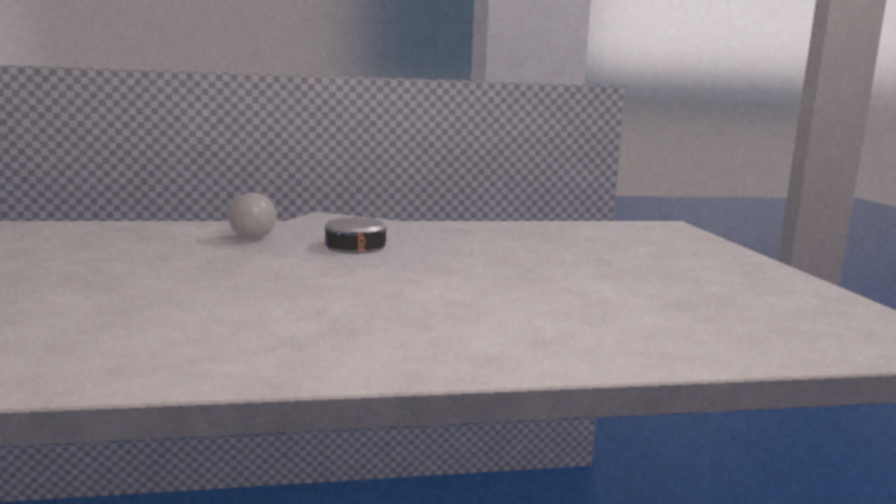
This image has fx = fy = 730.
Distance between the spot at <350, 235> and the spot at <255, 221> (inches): 5.6
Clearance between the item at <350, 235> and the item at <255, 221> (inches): 3.0
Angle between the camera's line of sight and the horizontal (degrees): 14
